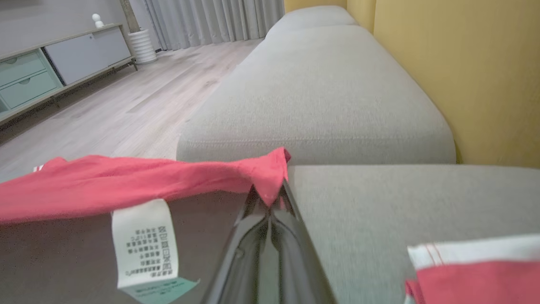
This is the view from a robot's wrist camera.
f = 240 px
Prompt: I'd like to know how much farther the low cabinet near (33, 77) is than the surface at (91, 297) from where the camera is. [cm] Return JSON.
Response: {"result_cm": 150.4}

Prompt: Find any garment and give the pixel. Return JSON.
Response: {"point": [486, 278]}

